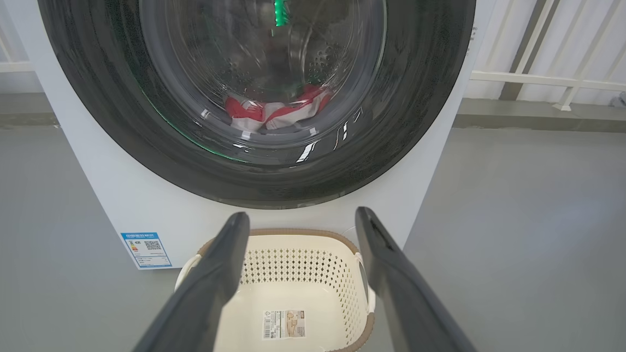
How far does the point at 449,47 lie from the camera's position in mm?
305

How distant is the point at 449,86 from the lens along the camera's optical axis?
330 millimetres

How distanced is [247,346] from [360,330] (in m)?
0.197

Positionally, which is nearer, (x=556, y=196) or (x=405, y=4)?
(x=405, y=4)

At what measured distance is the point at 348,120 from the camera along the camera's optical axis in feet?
1.258

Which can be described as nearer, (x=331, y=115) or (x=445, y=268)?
(x=331, y=115)

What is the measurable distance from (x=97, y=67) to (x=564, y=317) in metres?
0.858

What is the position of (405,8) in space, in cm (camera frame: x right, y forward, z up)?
(10.1, 28.9, 18.4)

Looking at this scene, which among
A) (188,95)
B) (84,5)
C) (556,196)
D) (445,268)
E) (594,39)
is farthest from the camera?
(594,39)

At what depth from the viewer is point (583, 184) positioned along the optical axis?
0.885 meters

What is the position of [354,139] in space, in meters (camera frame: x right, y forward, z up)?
(0.057, 0.374, 0.049)

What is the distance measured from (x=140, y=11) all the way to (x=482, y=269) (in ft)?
2.481

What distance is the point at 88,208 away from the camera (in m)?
0.664

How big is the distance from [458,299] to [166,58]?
649mm

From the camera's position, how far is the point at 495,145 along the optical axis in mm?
1093

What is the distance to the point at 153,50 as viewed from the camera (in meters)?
0.315

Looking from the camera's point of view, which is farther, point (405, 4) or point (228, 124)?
point (228, 124)

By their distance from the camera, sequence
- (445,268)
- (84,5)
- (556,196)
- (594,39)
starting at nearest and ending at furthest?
(84,5)
(445,268)
(556,196)
(594,39)

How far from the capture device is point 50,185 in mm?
714

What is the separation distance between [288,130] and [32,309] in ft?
1.884

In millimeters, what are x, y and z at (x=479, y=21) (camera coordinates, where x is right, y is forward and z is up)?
(210, 330, 195)

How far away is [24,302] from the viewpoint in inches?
18.71

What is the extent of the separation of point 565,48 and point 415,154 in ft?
4.202
